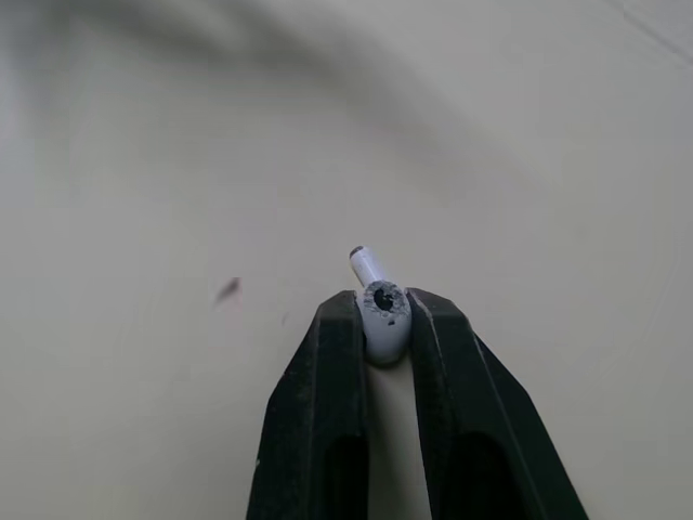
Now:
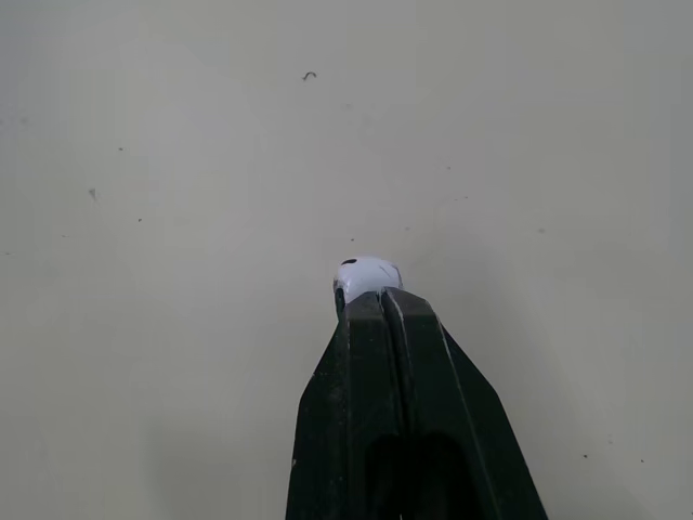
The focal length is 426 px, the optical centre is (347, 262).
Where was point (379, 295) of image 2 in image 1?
on the gripper
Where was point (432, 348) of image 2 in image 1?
on the gripper
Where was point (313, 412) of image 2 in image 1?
on the gripper
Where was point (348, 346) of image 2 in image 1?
on the gripper
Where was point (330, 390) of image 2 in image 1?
on the gripper
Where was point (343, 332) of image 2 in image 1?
on the gripper
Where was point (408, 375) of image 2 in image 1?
on the gripper
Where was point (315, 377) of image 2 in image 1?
on the gripper
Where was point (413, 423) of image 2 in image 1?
on the gripper
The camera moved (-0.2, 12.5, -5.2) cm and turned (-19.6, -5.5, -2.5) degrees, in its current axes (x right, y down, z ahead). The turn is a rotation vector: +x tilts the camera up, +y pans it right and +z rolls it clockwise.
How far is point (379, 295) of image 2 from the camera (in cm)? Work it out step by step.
Match in image 1: it moves with the camera, so can't triangulate
Depth ≈ 9.5 cm
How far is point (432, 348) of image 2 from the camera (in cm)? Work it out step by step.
Match in image 1: it moves with the camera, so can't triangulate
Depth ≈ 6.9 cm
